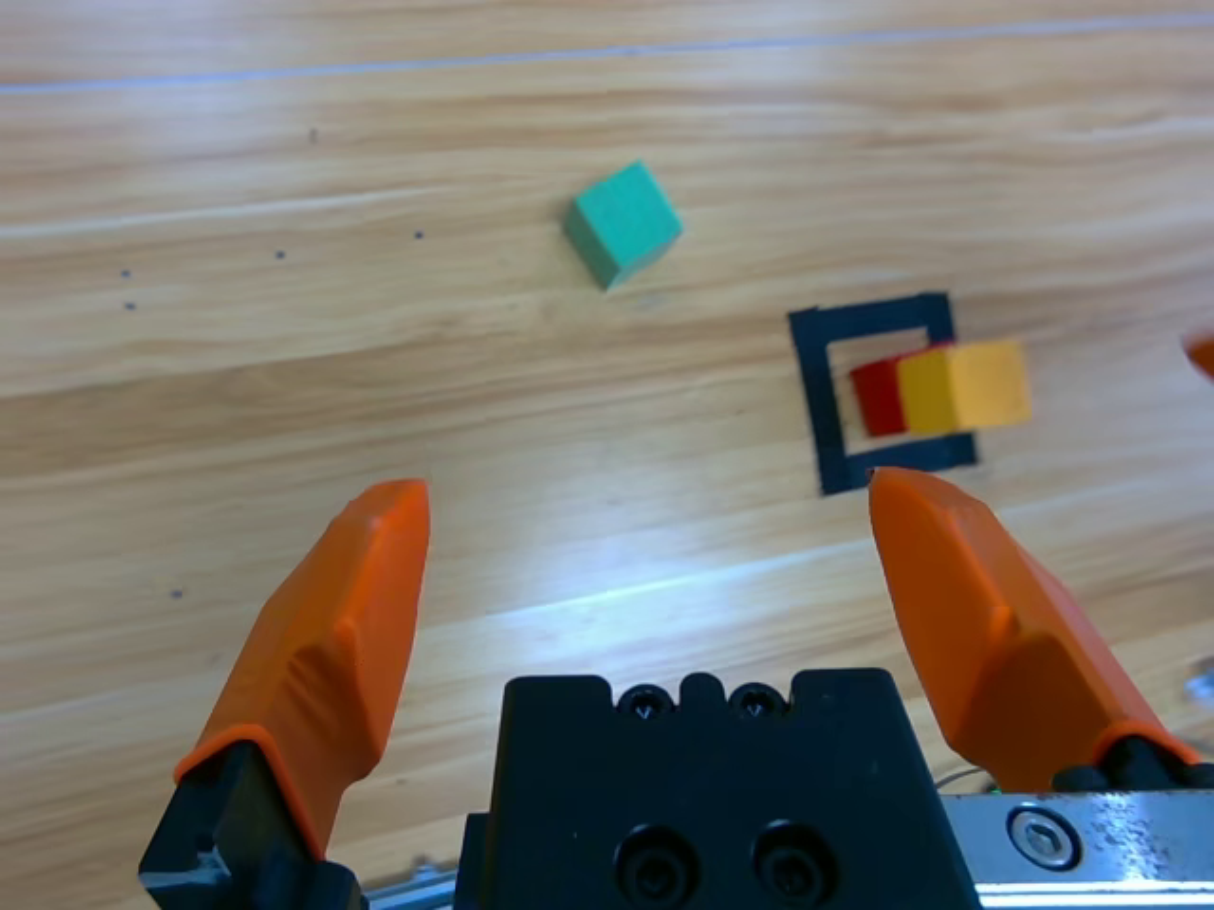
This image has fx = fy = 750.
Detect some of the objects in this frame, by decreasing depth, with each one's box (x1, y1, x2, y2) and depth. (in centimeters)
- red cube: [850, 355, 907, 436], 39.8 cm
- green cube: [563, 161, 683, 290], 35.4 cm
- yellow cube: [897, 341, 1032, 434], 33.9 cm

